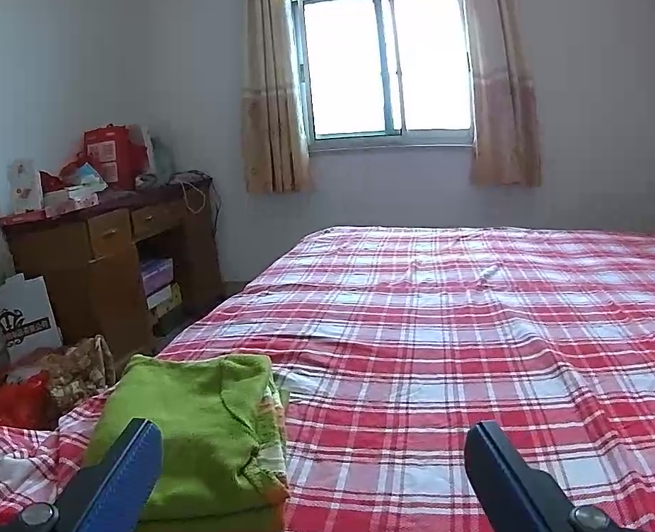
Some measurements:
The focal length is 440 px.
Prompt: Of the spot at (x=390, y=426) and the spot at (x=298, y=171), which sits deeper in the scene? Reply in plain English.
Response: Ranking the spot at (x=390, y=426) and the spot at (x=298, y=171) by depth, the farther comes out as the spot at (x=298, y=171).

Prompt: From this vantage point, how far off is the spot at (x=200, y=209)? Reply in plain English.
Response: From the viewpoint of this photo, the spot at (x=200, y=209) is 7.9 feet away.

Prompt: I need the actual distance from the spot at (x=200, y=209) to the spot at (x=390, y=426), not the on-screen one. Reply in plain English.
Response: The 3D distance between the spot at (x=200, y=209) and the spot at (x=390, y=426) comes to 7.0 feet.

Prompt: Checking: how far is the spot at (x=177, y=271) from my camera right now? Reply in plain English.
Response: The distance between the camera and the spot at (x=177, y=271) comes out to 7.6 feet.

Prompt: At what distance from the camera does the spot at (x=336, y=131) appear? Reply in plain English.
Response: The spot at (x=336, y=131) has a depth from the camera of 7.9 feet.

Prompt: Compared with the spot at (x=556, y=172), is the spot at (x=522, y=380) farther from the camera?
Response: No

